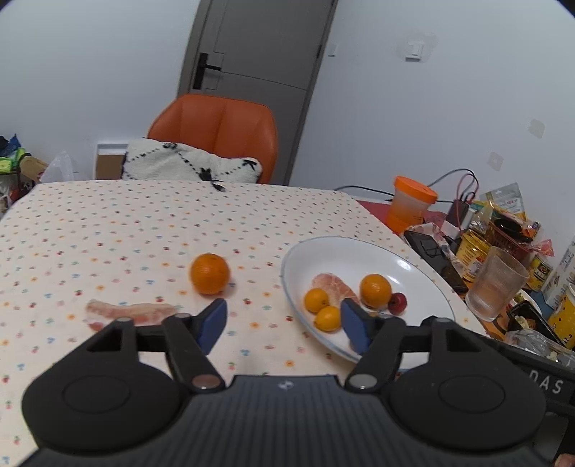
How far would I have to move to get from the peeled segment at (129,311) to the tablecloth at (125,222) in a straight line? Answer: approximately 185 millimeters
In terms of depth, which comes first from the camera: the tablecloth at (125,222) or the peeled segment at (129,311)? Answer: the peeled segment
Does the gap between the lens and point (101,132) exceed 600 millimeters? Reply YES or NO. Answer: YES
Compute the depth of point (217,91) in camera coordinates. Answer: approximately 1423 millimeters
